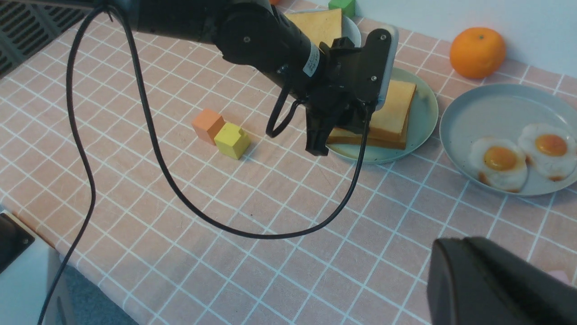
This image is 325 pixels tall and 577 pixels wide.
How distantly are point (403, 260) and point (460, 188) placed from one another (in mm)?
127

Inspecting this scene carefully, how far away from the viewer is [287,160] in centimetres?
59.9

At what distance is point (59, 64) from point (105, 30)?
0.114 metres

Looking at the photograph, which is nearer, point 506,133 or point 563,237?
point 563,237

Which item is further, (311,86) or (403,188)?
(403,188)

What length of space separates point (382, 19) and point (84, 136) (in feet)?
1.817

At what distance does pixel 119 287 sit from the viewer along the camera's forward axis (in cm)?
52.3

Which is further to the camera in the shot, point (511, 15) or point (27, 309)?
point (511, 15)

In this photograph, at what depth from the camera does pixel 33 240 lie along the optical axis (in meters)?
0.572

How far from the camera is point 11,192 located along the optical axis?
634 millimetres

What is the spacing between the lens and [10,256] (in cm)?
54.8

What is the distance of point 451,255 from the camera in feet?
0.321

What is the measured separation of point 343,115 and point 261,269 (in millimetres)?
217

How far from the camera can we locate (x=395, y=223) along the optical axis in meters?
0.522

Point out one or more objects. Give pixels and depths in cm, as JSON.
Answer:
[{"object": "mint-green empty plate", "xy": [424, 118], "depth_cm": 60.3}, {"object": "fried-egg sandwich", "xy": [391, 118], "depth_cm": 56.2}]

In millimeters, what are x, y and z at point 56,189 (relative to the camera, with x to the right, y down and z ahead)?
(-367, 30, 626)

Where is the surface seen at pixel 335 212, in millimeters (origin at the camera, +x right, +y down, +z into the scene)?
(48, 55, 521)

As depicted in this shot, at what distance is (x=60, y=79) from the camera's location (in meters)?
0.774
